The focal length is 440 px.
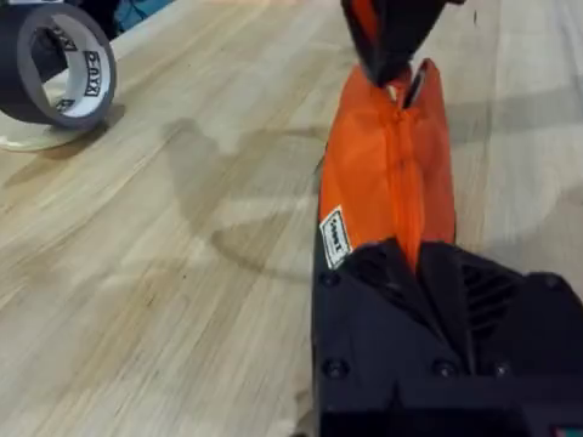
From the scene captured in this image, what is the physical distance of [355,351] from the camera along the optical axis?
13.0cm

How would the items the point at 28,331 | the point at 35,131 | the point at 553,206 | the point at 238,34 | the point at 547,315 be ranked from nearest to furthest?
the point at 547,315, the point at 28,331, the point at 553,206, the point at 35,131, the point at 238,34

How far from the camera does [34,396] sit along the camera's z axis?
23.2cm

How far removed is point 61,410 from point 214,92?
329 millimetres

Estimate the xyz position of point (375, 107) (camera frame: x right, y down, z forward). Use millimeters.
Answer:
(45, -59, 233)

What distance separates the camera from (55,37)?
387mm

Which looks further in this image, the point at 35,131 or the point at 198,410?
the point at 35,131

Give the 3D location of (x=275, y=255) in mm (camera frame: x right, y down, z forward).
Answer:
(-11, 25, 300)

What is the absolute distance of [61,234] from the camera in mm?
316

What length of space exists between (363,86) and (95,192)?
0.22m

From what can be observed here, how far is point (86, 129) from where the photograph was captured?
39.7cm

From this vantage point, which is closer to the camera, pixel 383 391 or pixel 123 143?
pixel 383 391

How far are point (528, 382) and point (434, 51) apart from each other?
513mm

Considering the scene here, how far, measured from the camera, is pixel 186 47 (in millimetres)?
540

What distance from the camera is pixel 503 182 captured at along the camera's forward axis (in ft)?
1.16

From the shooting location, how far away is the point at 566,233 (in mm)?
313

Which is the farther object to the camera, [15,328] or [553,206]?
[553,206]

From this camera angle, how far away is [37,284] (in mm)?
284

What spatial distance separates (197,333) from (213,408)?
4.6 cm

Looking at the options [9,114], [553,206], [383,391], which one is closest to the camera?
[383,391]

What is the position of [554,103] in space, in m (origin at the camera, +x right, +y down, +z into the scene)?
(0.270, -0.118, 0.446)

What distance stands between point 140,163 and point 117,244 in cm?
9.3

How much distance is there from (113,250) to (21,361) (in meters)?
0.09
